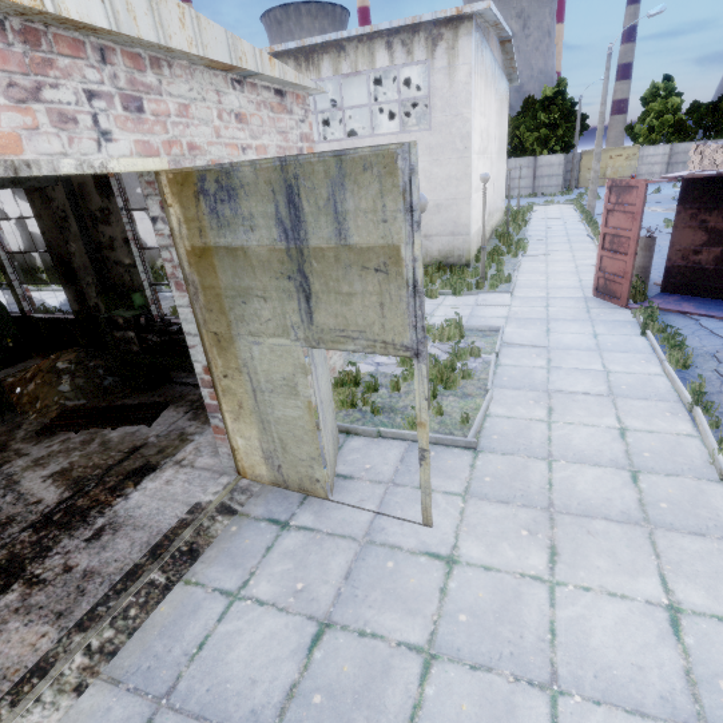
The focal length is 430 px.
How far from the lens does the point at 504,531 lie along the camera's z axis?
186 inches

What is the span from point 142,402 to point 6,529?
9.94ft

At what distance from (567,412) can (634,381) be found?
5.73 ft

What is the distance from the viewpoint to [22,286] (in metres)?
11.4

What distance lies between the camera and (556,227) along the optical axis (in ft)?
78.6

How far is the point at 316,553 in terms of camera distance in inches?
186

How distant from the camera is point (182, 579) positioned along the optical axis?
4.63 metres

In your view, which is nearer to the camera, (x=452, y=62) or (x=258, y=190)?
(x=258, y=190)

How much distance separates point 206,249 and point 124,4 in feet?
6.65

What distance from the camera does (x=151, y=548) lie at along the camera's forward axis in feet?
16.3

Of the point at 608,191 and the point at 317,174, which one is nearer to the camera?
the point at 317,174

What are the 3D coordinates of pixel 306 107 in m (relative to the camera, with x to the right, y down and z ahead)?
(-0.87, -4.06, 6.98)

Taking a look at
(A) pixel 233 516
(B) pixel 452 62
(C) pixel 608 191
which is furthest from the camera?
(B) pixel 452 62

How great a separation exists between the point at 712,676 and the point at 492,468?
2900 mm

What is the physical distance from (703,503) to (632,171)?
54.4 metres

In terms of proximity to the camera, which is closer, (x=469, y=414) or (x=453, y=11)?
(x=469, y=414)

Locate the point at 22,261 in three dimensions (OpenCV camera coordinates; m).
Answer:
(-19.81, -5.83, 26.05)

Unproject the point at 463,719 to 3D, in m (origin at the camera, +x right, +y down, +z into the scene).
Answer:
(0.77, 2.71, 3.14)

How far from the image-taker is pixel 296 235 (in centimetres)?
399

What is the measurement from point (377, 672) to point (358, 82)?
29.1 meters

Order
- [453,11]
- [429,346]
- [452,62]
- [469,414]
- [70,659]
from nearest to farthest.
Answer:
[70,659]
[469,414]
[429,346]
[453,11]
[452,62]

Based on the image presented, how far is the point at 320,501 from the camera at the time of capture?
550cm

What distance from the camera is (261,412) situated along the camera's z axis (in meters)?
5.20
